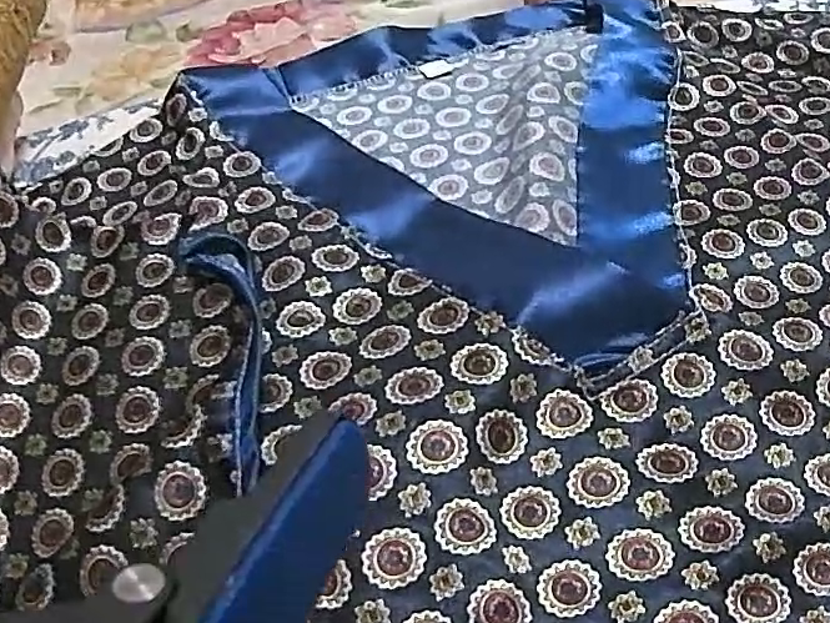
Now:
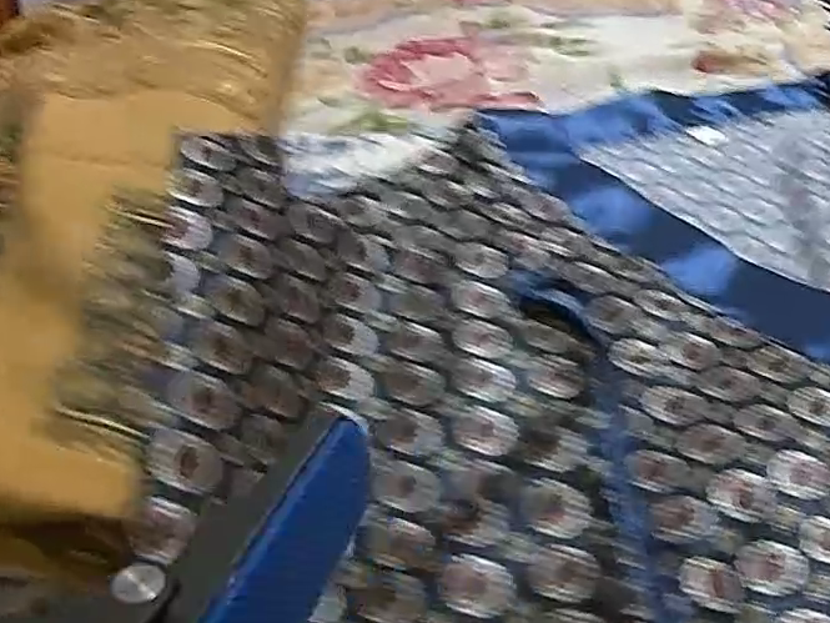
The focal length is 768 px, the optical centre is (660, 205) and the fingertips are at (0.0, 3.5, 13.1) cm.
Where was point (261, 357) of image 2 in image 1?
out of view
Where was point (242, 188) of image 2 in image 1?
out of view
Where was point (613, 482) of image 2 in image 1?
[239, 460]
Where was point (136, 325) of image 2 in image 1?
out of view
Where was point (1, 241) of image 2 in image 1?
out of view
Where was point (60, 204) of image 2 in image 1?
out of view
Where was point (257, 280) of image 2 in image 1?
out of view
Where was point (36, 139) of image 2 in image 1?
out of view
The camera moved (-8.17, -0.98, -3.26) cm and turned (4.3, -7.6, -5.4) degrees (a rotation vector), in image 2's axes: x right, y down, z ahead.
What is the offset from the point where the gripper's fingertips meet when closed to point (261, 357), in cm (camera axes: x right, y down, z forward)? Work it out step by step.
Match in image 1: out of view, so can't triangulate
Depth ≈ 20.2 cm
Right of the camera ≈ -11.8 cm
Down from the camera ≈ 4.5 cm
Offset = (right, down, depth) - fingertips = (-11.8, 4.5, 20.2) - (0.0, 3.5, 13.1) = (-11.8, 1.0, 7.1) cm
Between the fingers? no
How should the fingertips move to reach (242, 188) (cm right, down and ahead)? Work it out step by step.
Match in image 1: out of view, so can't triangulate
Depth ≈ 24.0 cm
Right of the camera ≈ -14.6 cm
Down from the camera ≈ -0.6 cm
Offset = (right, down, depth) - fingertips = (-14.6, -0.6, 24.0) - (0.0, 3.5, 13.1) = (-14.6, -4.1, 10.9) cm
Between the fingers? no
